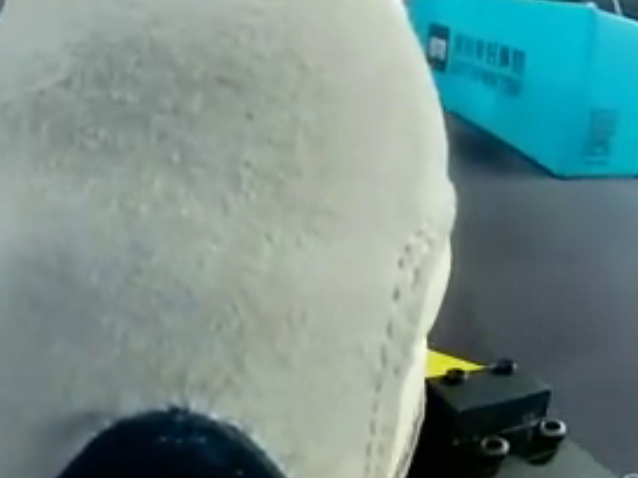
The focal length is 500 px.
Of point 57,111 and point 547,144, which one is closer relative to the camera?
point 57,111

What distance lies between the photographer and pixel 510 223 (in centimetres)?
29.6

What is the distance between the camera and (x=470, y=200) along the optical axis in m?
0.326

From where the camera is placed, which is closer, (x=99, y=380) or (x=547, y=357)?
(x=99, y=380)

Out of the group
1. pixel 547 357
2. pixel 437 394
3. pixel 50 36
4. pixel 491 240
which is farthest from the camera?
pixel 491 240

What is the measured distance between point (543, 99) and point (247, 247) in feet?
1.394

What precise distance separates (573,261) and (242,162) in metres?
0.267

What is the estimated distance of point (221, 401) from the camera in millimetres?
48

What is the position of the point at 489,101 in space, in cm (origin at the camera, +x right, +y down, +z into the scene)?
(18.1, -13.2, 47.8)

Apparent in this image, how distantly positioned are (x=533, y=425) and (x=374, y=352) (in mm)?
46

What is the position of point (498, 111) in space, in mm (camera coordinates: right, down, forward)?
(185, -118, 462)

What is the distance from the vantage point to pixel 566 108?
1.215 ft

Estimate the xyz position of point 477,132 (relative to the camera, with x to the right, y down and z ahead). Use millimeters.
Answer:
(169, -103, 490)

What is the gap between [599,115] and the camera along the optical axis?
364 millimetres

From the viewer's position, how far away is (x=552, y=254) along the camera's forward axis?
0.872 ft

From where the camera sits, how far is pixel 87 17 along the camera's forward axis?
41 mm

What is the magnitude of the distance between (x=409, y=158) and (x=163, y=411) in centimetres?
3.7

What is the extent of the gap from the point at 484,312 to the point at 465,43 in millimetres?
397

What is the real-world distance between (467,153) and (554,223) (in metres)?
0.138

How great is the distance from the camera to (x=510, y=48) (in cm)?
43.1

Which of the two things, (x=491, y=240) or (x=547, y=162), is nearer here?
(x=491, y=240)

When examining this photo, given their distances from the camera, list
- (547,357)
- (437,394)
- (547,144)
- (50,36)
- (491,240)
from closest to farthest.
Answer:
(50,36), (437,394), (547,357), (491,240), (547,144)

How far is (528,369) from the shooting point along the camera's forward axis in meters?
0.178
